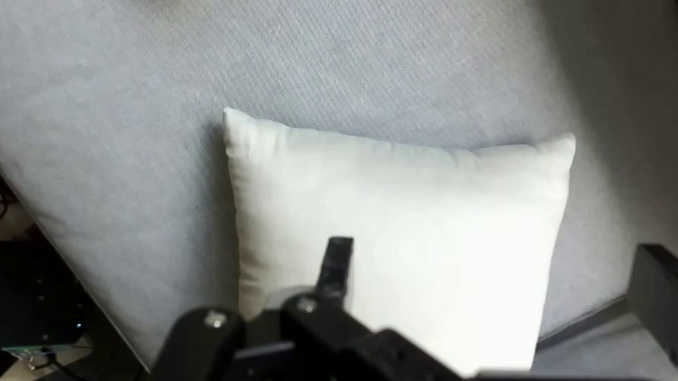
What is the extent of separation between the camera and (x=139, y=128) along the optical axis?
1.553 ft

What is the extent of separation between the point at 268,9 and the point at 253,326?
378 mm

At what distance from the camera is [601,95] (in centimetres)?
46.4

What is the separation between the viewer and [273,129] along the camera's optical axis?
1.352ft

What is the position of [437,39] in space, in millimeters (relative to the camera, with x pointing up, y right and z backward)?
(132, 86, -451)

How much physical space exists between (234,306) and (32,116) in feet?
0.80

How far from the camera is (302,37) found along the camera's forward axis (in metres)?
0.45

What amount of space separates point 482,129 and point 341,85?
0.14m

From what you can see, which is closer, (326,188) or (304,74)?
(326,188)

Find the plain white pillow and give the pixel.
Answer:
(402,217)

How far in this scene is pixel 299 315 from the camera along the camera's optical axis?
0.11m

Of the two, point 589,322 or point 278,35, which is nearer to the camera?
point 278,35

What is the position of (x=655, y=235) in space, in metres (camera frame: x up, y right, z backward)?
(-0.046, 0.325, -0.507)

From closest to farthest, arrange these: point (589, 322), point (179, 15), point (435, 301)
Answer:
point (435, 301)
point (179, 15)
point (589, 322)

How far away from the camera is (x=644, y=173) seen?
486 millimetres

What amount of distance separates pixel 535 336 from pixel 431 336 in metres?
0.09

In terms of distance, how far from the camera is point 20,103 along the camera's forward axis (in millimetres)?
469

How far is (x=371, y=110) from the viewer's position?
0.47 meters
